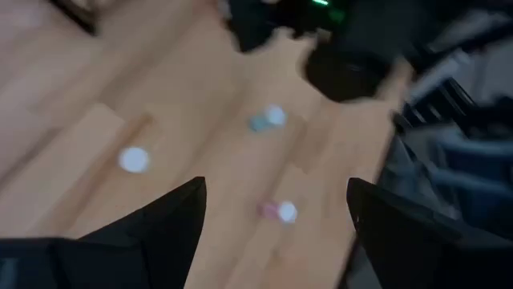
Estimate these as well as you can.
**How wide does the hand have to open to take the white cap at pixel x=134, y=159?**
~2.8 cm

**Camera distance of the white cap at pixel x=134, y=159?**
~26.6 cm

